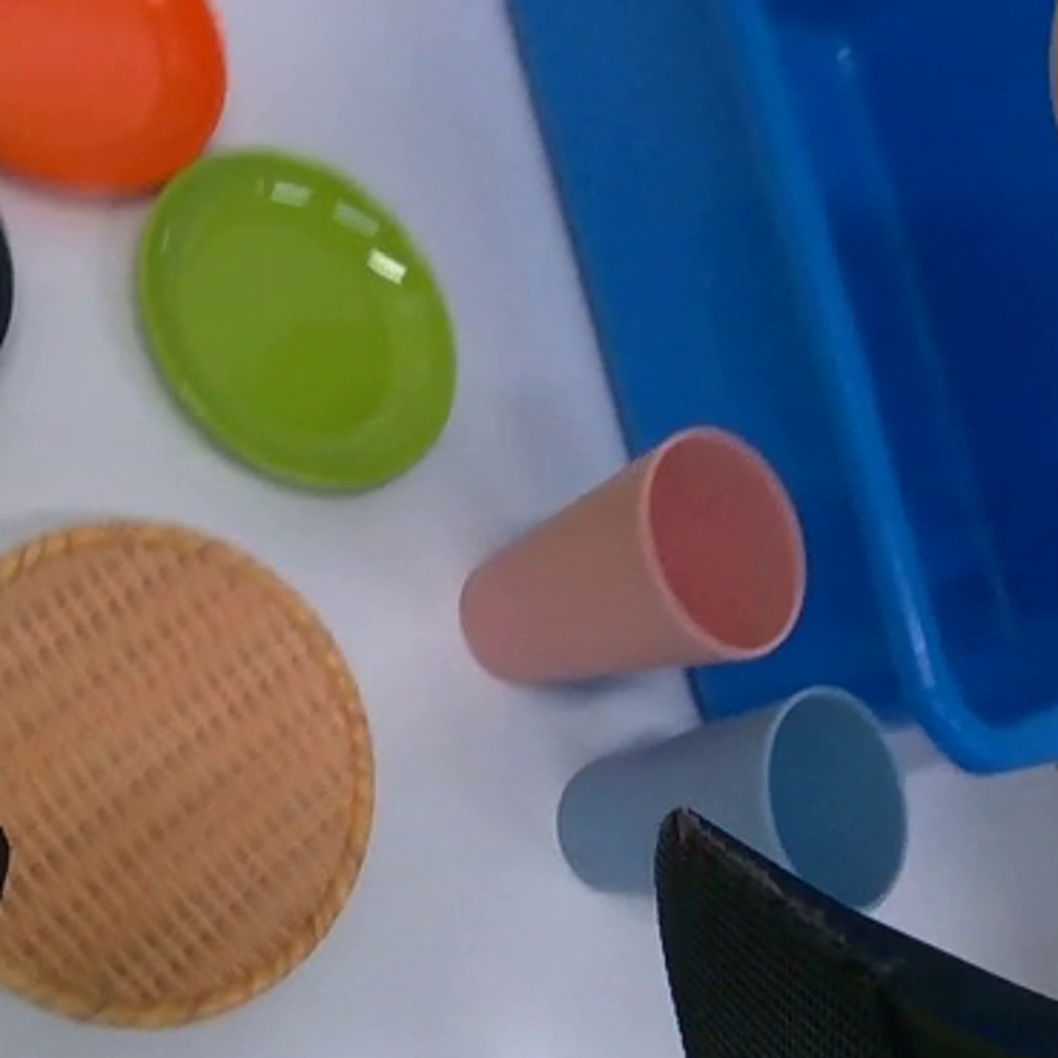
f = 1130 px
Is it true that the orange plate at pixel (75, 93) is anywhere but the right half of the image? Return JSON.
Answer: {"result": "yes"}
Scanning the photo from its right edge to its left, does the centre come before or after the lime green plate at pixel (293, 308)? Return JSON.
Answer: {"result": "before"}
